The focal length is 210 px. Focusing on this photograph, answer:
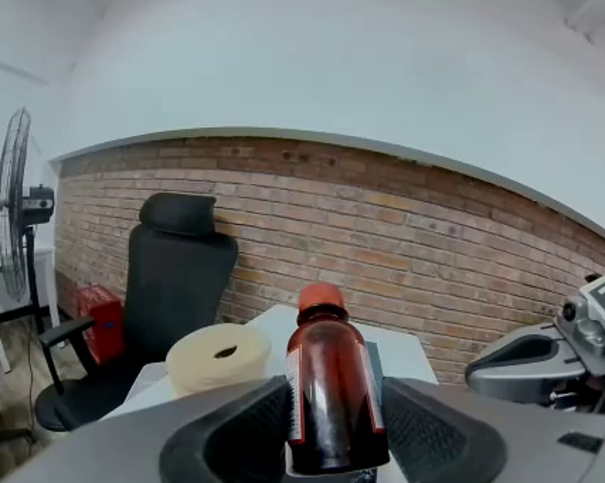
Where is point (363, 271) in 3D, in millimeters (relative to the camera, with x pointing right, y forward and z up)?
(246, 833, -119)

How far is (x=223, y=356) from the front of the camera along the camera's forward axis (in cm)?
36.3

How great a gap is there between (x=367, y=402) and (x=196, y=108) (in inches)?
46.24

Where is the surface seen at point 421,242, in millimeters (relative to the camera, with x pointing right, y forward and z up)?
(474, 778, 4)

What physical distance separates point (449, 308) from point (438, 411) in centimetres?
91.2

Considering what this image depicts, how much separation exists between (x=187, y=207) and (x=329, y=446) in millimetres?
928

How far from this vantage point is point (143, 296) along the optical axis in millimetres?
820

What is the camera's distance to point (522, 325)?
638mm

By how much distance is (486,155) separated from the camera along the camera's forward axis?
0.60 metres

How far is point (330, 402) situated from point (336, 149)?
91.7 centimetres

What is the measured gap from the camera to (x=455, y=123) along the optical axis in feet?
2.06

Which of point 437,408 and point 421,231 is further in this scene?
point 421,231

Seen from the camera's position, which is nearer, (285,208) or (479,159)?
(479,159)

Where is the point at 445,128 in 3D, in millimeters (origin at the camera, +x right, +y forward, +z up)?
(496, 637, 428)

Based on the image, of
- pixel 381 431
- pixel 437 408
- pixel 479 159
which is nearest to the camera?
pixel 437 408

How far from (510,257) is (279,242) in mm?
1023

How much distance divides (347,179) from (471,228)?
55.5 centimetres

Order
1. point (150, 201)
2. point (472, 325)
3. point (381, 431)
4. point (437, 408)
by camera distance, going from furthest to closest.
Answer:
point (150, 201) → point (472, 325) → point (381, 431) → point (437, 408)

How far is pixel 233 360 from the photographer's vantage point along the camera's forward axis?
0.34 metres

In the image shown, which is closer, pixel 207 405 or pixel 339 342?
pixel 207 405

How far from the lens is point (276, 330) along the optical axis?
0.66 m

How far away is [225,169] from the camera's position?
99.3cm

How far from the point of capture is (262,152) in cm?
94.7
